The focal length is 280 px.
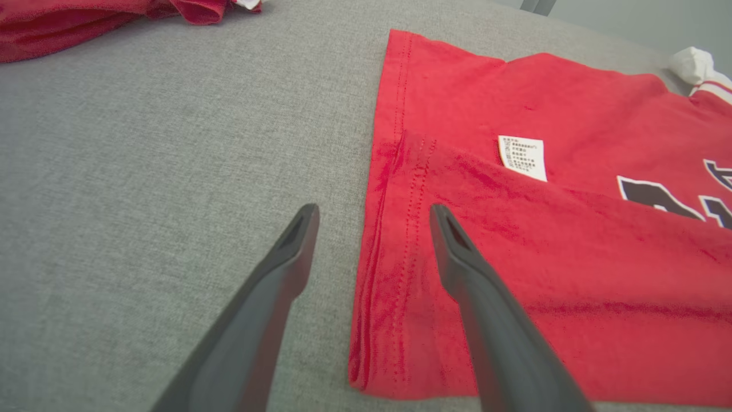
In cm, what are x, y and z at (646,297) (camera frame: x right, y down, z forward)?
(12.8, 4.6, 12.2)

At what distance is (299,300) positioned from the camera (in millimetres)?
112

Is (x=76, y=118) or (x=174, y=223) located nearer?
(x=174, y=223)

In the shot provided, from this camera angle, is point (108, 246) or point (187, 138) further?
point (187, 138)

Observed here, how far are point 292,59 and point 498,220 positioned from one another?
0.17 meters

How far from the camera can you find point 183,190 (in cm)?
13.1

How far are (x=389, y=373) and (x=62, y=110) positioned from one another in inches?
8.59

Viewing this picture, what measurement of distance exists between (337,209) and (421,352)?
7.0cm

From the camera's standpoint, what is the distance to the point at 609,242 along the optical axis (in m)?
0.14

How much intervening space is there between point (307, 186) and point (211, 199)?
0.04 metres

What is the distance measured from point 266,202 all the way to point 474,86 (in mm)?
162

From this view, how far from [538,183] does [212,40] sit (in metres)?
0.23

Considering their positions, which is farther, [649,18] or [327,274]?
[649,18]

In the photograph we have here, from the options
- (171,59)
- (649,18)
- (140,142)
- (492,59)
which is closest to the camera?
(140,142)

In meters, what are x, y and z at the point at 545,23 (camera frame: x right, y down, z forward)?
(0.188, -0.182, 0.284)

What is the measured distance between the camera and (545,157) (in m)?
0.17

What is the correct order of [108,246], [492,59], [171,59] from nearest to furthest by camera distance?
[108,246] → [171,59] → [492,59]

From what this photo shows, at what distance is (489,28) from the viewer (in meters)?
0.26

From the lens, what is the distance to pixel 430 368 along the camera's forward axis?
0.10 metres

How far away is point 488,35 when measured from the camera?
24.8 centimetres

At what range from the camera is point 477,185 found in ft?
0.48

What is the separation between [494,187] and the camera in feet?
0.48

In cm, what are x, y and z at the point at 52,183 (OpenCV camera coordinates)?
(-14.9, -0.6, 12.6)
